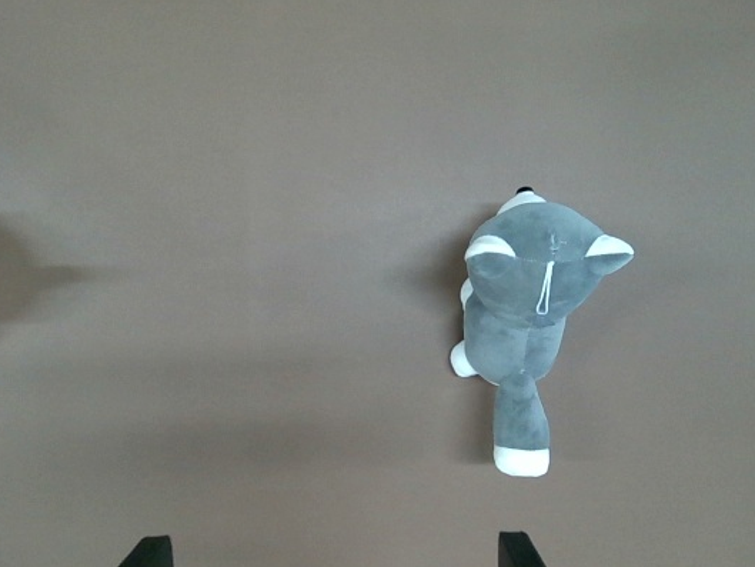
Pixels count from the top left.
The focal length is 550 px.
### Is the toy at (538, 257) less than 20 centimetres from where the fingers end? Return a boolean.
False

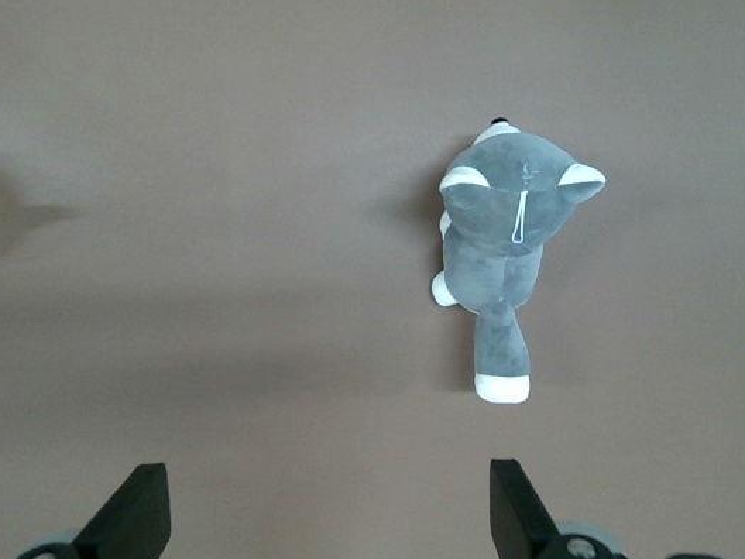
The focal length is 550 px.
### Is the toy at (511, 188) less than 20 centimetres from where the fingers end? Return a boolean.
False

